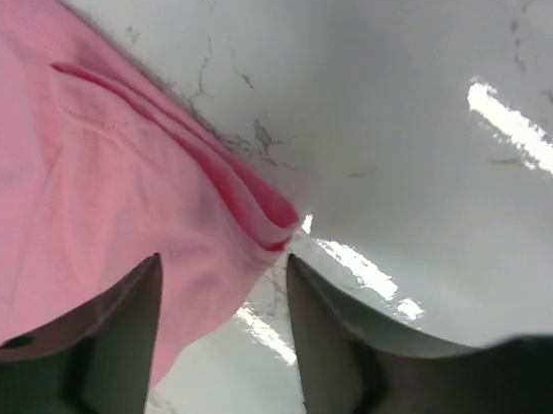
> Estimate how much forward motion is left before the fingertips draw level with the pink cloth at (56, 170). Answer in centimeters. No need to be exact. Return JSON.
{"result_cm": 7}
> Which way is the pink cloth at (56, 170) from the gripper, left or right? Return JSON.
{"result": "left"}
